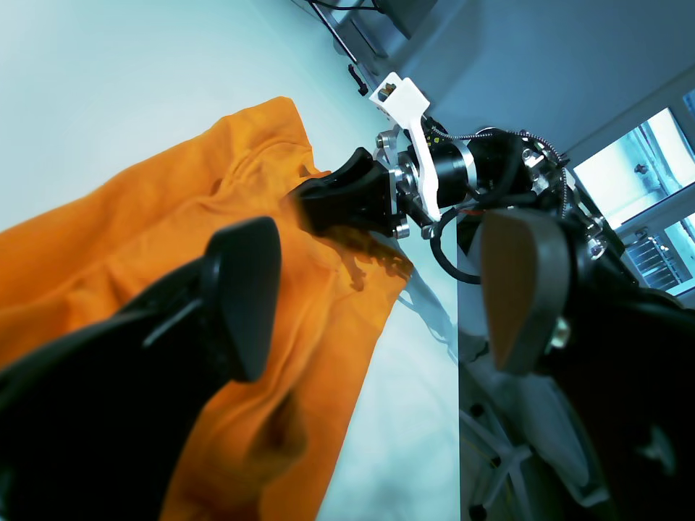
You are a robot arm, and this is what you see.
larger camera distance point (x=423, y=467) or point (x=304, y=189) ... Point (x=304, y=189).
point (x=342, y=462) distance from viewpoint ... 212 millimeters.
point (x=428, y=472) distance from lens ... 257 millimeters.
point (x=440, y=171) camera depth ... 327 millimeters.
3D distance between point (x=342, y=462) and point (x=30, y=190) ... 193 millimeters.
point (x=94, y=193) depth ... 196 millimeters.
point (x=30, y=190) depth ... 180 millimeters.
